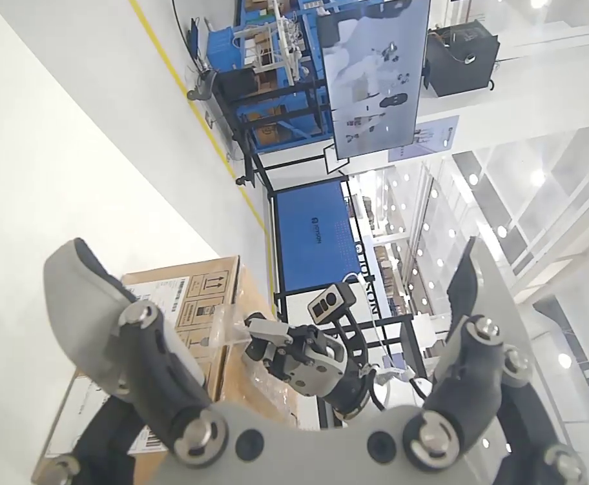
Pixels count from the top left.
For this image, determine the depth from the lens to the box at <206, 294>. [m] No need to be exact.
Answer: 0.37
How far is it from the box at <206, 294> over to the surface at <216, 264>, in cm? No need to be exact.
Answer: 4
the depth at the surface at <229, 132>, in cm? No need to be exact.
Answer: 312
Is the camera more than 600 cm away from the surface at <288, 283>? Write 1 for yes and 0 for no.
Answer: 0
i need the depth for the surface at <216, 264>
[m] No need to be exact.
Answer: 0.40
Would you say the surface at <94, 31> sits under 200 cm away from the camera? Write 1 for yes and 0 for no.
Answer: 1
